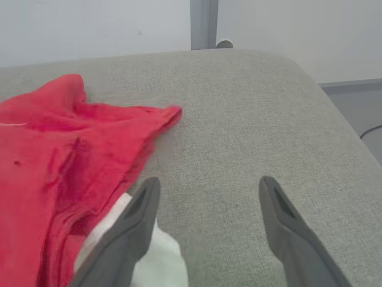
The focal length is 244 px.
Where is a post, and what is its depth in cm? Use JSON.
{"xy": [203, 3], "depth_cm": 45.4}
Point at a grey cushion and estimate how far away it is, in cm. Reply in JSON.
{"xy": [263, 113], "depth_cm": 26.0}
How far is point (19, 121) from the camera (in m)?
0.194
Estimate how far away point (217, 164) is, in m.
0.214
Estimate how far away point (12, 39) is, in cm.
40.6
